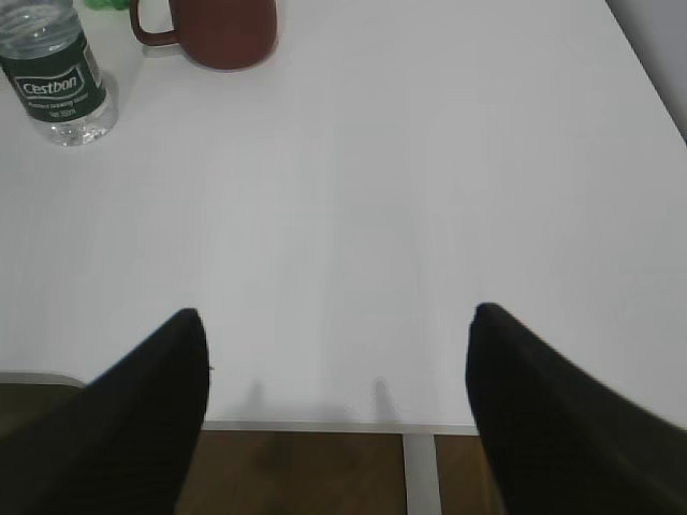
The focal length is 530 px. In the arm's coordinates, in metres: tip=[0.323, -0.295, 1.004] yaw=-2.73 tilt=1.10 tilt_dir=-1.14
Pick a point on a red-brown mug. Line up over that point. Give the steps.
Red-brown mug: at (225, 34)
Going straight down, the gripper lands at: (352, 511)
Error right in the image ≈ -0.085 m
Error up in the image ≈ 0.324 m
Image right, in the arm's axes = (cos(yaw), sin(yaw)) = (cos(-2.73), sin(-2.73)) = (-0.916, -0.400)
Image up, in the arm's axes = (-sin(yaw), cos(yaw)) = (0.400, -0.916)
Move = error right × image right + error up × image up = -0.085 × (-0.916, -0.400) + 0.324 × (0.400, -0.916) = (0.207, -0.263) m
Target = tip + move = (0.323, -0.295) + (0.207, -0.263) = (0.530, -0.558) m
Length of the move = √(0.207² + (-0.263)²) = 0.335 m
Lined up before the move (within 0.02 m)? 0.335 ≥ 0.02, so no
